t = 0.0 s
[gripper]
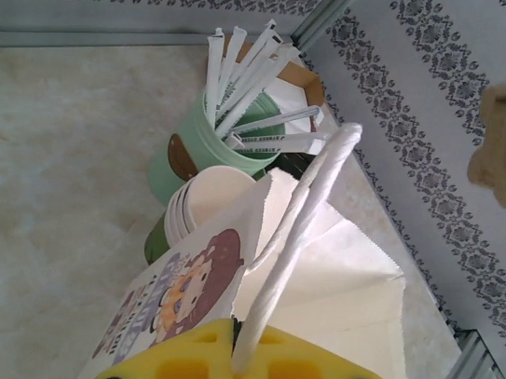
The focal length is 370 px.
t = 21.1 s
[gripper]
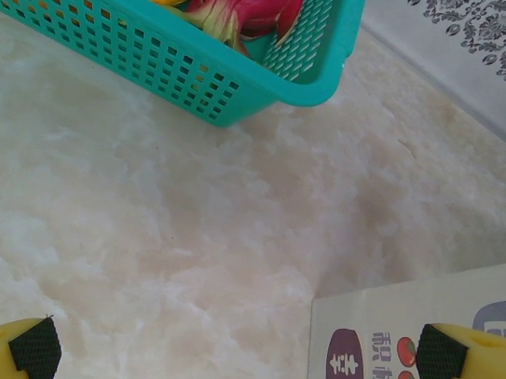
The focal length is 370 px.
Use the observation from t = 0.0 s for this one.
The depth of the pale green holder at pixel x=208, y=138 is 35.7 cm.
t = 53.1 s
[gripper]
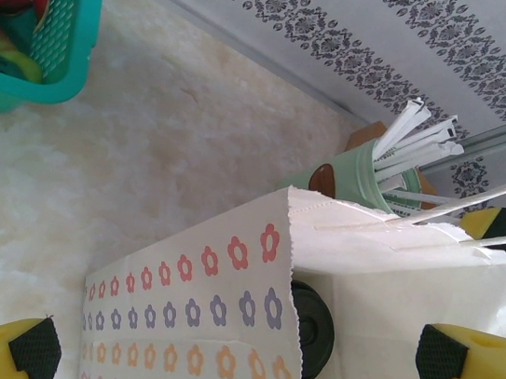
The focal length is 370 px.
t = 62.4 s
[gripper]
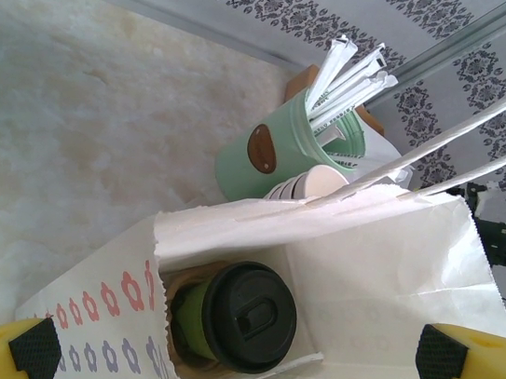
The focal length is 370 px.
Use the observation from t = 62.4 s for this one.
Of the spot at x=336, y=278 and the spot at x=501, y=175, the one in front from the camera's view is the spot at x=336, y=278.
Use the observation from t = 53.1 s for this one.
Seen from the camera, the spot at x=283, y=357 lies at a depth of 11.8 cm.
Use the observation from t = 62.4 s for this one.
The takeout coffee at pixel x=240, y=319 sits 27.2 cm from the camera.
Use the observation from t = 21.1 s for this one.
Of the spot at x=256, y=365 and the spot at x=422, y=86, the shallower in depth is the spot at x=256, y=365.
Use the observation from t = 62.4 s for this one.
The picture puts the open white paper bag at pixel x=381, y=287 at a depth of 27.5 cm.
